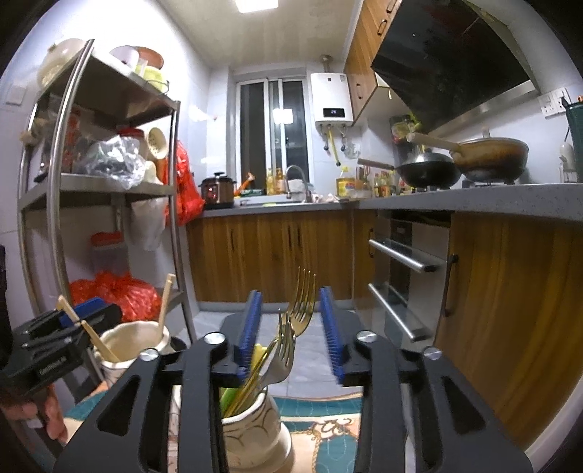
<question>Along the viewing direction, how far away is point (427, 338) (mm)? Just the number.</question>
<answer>504</answer>
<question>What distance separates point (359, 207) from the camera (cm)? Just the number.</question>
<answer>121.6</answer>
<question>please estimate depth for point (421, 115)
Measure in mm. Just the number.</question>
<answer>1051</answer>
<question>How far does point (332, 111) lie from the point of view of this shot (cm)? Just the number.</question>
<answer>176.3</answer>
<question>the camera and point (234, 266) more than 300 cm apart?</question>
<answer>No</answer>
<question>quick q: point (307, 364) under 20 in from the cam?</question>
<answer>No</answer>
